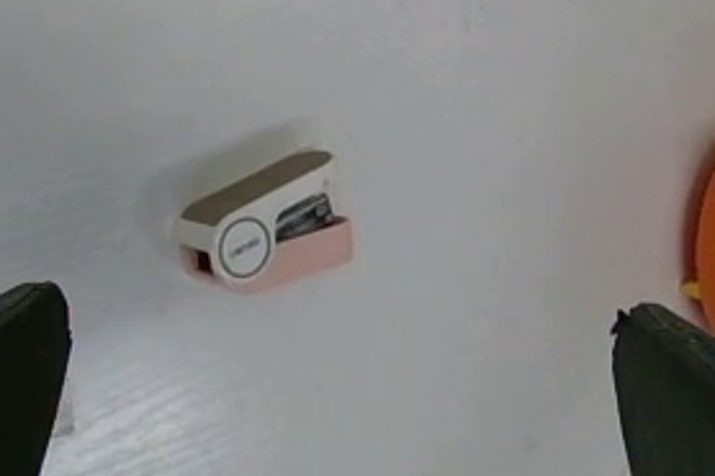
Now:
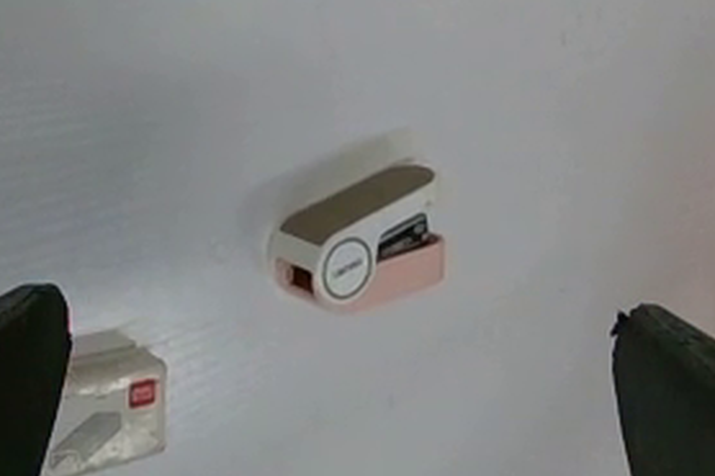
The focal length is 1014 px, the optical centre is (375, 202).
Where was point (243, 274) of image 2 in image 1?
[147, 261]
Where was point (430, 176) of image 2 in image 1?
[327, 158]
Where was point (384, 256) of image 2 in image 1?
[285, 236]
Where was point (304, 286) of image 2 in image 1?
[206, 269]
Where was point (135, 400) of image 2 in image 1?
hidden
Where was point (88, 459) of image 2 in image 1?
out of view
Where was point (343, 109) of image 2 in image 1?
[238, 100]
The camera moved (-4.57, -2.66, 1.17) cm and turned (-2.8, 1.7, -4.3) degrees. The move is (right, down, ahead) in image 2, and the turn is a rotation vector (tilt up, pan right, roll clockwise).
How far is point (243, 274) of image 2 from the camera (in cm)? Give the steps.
In image 1: (147, 261)
Lens distortion: small
Corrected for the turn = (147, 261) rotated by (2.8, -1.7, 4.3) degrees = (114, 193)
Disparity in x = 114 - 243 = -129 px
Pixels from centre = 114 - 375 = -261 px
Depth = (focal length * move right - pixels from centre * move ahead) / disparity = (1014 * (-4.57) - (-261) * 1.17) / (-129) = (-4633.98 - (-305.37)) / (-129) = -4328.61 / (-129) = 33.6 cm
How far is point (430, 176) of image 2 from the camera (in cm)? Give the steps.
In image 1: (327, 158)
Lens distortion: small
Corrected for the turn = (327, 158) rotated by (2.8, -1.7, 4.3) degrees = (302, 103)
Disparity in x = 302 - 430 = -128 px
Pixels from centre = 302 - 375 = -73 px
Depth = (focal length * move right - pixels from centre * move ahead) / disparity = (1014 * (-4.57) - (-73) * 1.17) / (-128) = (-4633.98 - (-85.41)) / (-128) = -4548.57 / (-128) = 35.5 cm
